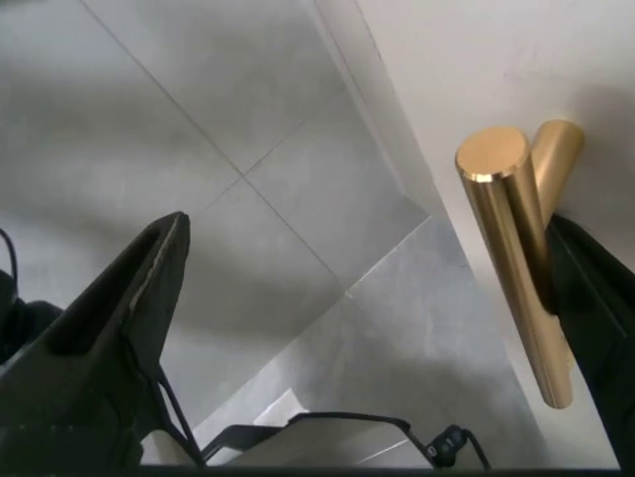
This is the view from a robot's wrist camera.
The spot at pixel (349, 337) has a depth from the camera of 37in.
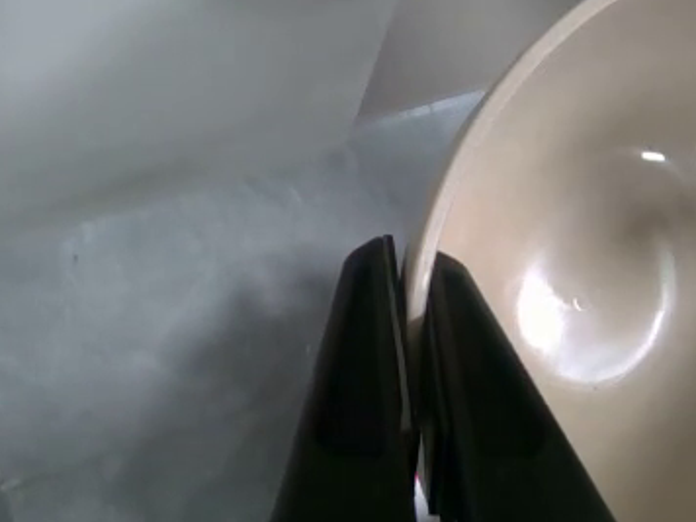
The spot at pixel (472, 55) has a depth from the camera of 24in.
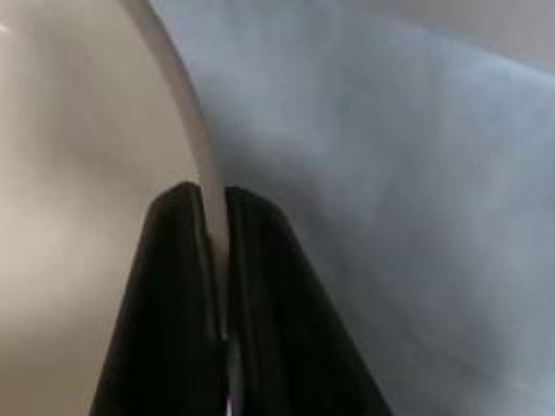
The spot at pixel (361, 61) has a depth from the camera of 27in.
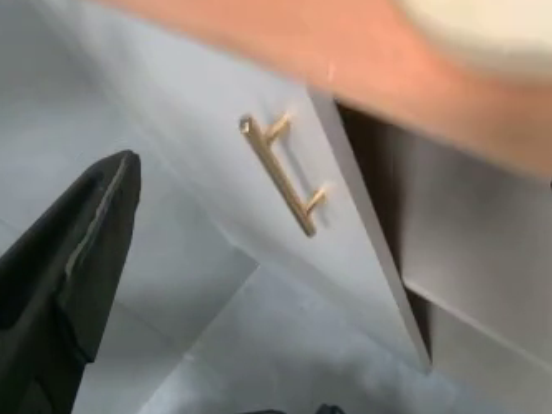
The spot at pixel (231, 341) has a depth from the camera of 42in.
